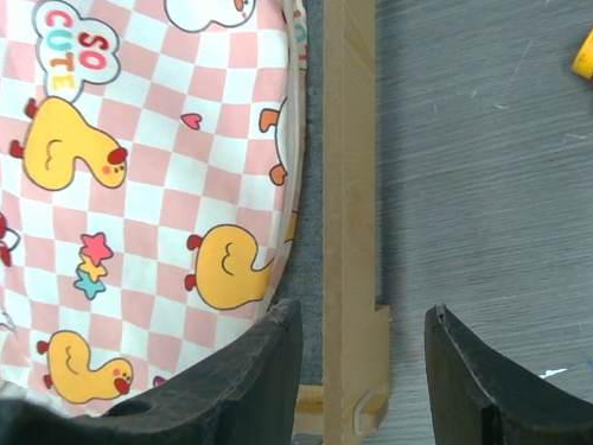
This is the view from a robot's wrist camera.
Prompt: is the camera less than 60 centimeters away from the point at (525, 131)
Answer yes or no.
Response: yes

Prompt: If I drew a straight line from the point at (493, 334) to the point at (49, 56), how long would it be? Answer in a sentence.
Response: In the real scene, the point at (493, 334) and the point at (49, 56) are separated by 27.3 centimeters, point to point.

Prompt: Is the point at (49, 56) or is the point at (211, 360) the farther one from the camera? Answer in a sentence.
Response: In terms of distance to the camera, between the point at (49, 56) and the point at (211, 360) the larger belongs to the point at (49, 56).

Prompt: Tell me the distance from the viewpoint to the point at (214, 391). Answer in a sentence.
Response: Looking through the camera, the point at (214, 391) is about 8.4 centimeters away.

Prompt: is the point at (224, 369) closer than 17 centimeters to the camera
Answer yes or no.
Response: yes

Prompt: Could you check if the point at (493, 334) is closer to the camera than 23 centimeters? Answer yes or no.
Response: no

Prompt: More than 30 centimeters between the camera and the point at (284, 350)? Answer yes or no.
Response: no

